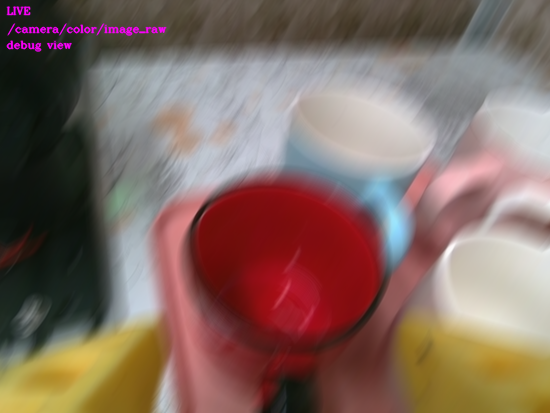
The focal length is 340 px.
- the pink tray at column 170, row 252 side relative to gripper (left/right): left
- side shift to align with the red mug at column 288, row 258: 6mm right
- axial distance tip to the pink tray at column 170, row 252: 128mm
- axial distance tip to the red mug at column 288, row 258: 101mm
